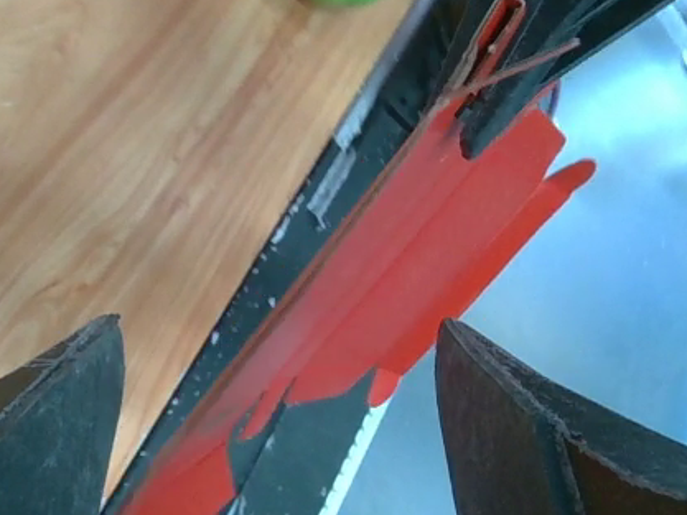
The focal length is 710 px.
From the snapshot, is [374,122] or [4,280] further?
[374,122]

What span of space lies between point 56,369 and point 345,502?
1.192 feet

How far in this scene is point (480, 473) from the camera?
4.64 inches

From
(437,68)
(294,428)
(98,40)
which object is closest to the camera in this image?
(98,40)

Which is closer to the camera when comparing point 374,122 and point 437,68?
point 374,122

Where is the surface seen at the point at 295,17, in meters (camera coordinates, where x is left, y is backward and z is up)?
(0.033, -0.470, 0.160)

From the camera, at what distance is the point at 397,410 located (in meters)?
0.48

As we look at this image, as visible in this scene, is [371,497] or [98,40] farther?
[371,497]

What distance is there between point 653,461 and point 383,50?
46.7 centimetres

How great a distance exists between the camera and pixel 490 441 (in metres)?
0.11

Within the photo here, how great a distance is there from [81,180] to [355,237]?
22.0 cm

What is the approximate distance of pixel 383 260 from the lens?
8.51 inches

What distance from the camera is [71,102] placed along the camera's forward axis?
1.208ft

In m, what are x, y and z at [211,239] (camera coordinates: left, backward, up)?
(0.078, -0.411, 0.011)

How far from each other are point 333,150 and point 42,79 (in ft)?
0.63

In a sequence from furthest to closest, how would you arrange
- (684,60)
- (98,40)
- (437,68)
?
(684,60)
(437,68)
(98,40)

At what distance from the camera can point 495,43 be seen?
0.18 m

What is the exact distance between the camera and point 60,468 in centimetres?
10.3

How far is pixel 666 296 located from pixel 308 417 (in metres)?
0.43

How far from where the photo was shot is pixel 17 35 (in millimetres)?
354

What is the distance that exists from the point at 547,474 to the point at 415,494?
1.346 ft

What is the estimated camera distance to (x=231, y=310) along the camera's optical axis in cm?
41.3

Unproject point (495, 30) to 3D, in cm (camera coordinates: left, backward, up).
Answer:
(-3.7, -17.7, 5.6)
